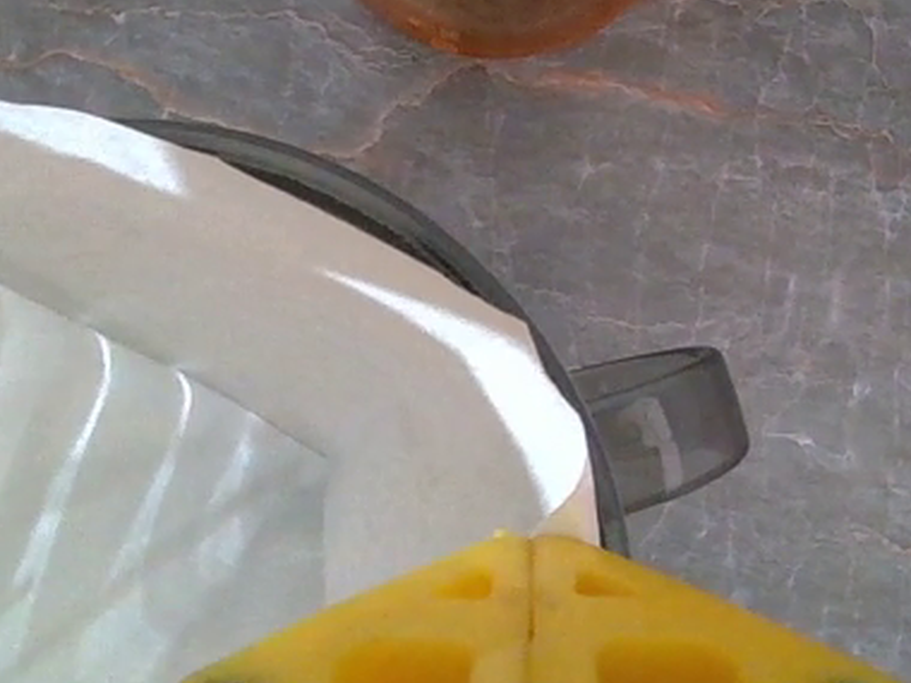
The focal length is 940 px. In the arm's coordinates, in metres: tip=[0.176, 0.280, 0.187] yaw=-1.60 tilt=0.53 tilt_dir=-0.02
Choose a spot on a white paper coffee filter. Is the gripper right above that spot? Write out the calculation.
White paper coffee filter: at (123, 387)
Going straight down, the gripper lands at: (544, 404)
Offset right in the picture: about -0.066 m
Offset up in the picture: about 0.015 m
Picture right, in the arm's axes = (cos(yaw), sin(yaw)) = (cos(-1.60), sin(-1.60)) = (-0.029, -1.000)
Picture up, in the arm's axes = (-sin(yaw), cos(yaw)) = (1.000, -0.029)
Move = offset right * picture right + offset up * picture up = -0.066 * (-0.029, -1.000) + 0.015 * (1.000, -0.029) = (0.017, 0.066) m
Target = tip + move = (0.176, 0.280) + (0.017, 0.066) = (0.193, 0.346) m
Distance to move = sqrt(0.017^2 + 0.066^2) = 0.068 m
Lined up (within 0.02 m)? 0.068 >= 0.02, so no
